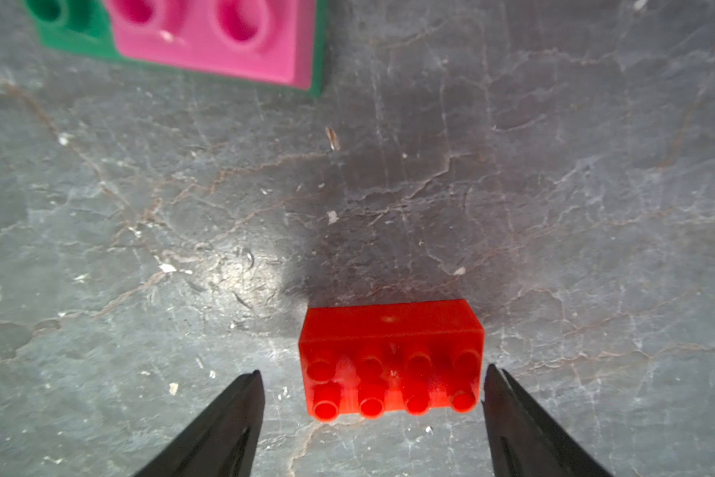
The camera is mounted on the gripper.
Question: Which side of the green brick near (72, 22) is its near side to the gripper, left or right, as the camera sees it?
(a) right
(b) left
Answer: (a)

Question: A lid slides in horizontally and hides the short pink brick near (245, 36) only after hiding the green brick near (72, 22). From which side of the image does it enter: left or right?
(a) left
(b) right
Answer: (a)

